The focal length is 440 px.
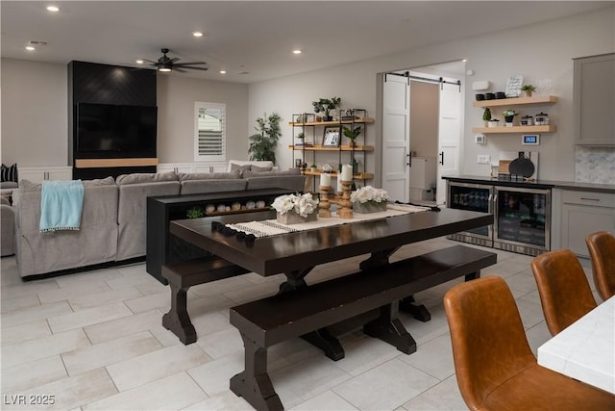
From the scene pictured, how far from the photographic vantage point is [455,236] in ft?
20.2

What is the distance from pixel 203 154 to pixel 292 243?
8278 millimetres

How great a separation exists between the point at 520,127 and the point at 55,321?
17.7 ft

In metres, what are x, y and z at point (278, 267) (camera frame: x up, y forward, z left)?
(-0.31, 2.20, 0.15)

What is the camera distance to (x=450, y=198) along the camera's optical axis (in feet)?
19.9

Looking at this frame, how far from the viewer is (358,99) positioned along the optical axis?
7.96 m

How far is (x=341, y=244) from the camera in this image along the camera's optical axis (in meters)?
2.48

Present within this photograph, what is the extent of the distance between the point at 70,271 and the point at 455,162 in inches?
292

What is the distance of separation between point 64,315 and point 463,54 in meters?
5.87

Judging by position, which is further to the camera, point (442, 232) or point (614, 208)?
point (614, 208)

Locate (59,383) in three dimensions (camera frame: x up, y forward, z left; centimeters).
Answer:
(-99, 244, 138)

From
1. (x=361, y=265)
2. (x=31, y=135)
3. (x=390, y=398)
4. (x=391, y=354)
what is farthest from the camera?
(x=31, y=135)

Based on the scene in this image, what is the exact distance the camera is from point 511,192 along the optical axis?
17.9 feet

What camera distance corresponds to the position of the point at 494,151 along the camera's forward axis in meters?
6.02

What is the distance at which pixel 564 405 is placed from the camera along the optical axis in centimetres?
145

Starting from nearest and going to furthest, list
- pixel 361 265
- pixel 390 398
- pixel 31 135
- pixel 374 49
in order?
1. pixel 390 398
2. pixel 361 265
3. pixel 374 49
4. pixel 31 135

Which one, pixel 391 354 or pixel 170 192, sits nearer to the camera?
pixel 391 354

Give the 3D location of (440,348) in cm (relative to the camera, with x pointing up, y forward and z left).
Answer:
(-95, 290, -88)

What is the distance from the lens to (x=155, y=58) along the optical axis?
7.87 m

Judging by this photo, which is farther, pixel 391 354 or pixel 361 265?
pixel 361 265

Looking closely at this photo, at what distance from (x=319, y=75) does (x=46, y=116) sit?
5.31 meters

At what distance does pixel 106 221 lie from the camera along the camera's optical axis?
4.43 metres

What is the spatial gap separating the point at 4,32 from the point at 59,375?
224 inches
